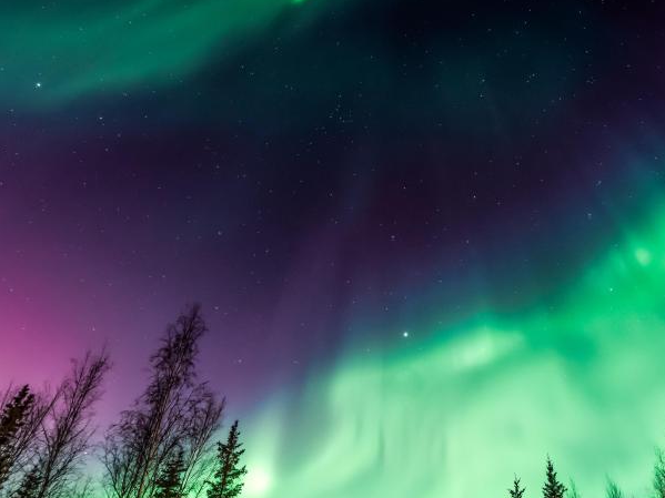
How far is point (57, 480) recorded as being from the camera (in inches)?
739

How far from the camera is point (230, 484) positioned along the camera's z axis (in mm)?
30856

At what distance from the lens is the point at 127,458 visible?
17258 mm

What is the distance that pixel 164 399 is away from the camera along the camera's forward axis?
59.9 ft

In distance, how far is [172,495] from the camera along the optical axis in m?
18.2

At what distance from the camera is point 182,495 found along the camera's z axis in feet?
59.0

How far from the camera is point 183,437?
59.8ft
